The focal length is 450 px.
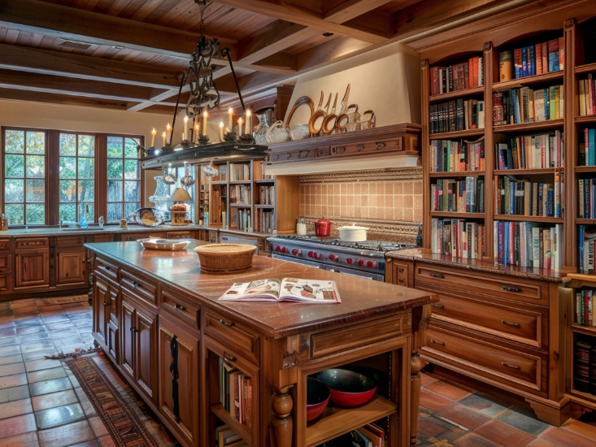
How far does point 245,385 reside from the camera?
1.96 metres

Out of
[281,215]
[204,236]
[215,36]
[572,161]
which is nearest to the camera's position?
[572,161]

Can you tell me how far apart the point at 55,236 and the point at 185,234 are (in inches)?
72.7

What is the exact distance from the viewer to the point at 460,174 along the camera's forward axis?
11.7 feet

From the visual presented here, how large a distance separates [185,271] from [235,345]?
100 cm

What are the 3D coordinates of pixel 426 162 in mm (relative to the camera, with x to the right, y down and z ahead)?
(1064, -503, 3806)

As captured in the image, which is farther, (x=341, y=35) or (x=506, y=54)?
(x=341, y=35)

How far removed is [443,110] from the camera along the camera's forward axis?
3685mm

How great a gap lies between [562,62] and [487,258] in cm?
140

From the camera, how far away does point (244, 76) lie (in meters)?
6.03

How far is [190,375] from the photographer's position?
2274mm

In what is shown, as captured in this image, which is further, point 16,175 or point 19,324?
point 16,175

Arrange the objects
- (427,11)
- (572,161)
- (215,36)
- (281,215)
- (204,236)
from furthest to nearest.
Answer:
(204,236), (281,215), (215,36), (427,11), (572,161)

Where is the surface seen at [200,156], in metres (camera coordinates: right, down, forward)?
(-0.63, -0.43, 2.88)

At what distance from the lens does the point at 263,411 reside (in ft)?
5.83

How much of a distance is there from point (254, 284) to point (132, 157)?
19.3 feet

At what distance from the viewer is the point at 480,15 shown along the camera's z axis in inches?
135

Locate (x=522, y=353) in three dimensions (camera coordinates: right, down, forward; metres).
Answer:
(1.45, 0.84, 2.99)

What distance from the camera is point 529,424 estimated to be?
9.39 ft

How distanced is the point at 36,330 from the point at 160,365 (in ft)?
9.16

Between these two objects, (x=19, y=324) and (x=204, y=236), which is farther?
(x=204, y=236)

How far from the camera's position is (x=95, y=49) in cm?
470

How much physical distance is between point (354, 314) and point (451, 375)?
2007 mm
